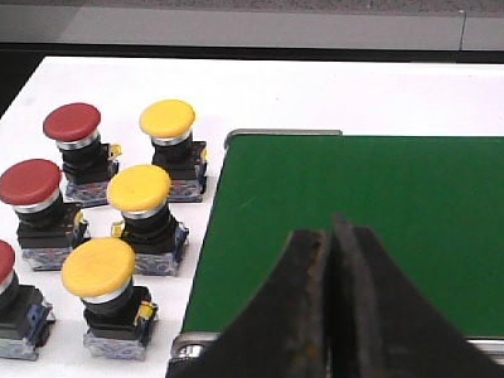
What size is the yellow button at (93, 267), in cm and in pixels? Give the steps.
Real span ~ 3.8 cm
Endpoints: (62, 267), (134, 267)
Span in the image = 134 - 62 = 72 px
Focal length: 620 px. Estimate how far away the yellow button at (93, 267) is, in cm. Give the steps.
Depth = focal length * real span / span in the image = 620 * 3.8 / 72 = 32.7 cm
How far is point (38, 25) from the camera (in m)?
0.61
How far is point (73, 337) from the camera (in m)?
0.39
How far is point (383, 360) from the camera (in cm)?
7.2
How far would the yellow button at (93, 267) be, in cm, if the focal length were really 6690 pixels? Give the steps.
Depth = focal length * real span / span in the image = 6690 * 3.8 / 72 = 353.1 cm
